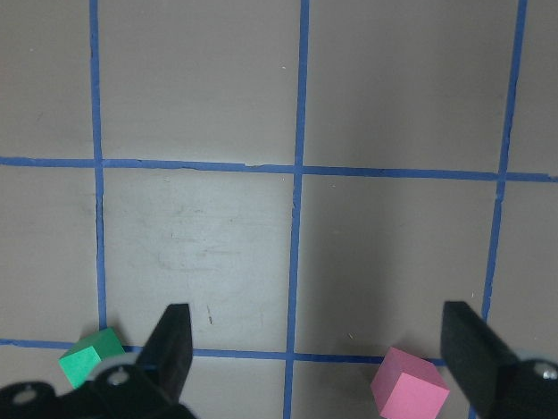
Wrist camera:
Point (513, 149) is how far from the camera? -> 18.8 inches.
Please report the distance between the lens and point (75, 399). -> 3.9 inches.
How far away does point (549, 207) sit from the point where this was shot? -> 19.2 inches.
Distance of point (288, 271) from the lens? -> 20.1 inches.
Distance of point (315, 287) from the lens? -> 20.2 inches.
